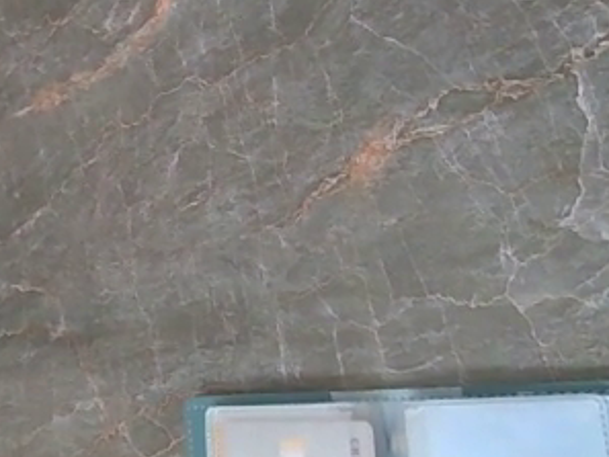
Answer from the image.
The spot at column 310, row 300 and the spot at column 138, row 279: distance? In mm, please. About 80 millimetres apart.
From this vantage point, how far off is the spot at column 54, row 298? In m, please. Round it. 0.33 metres, roughly.
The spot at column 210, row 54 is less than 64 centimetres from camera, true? Yep
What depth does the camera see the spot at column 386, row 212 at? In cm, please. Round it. Looks like 25 centimetres.
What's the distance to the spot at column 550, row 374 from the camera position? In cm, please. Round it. The camera is 21 centimetres from the spot at column 550, row 374.
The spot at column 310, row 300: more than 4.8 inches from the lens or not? Yep
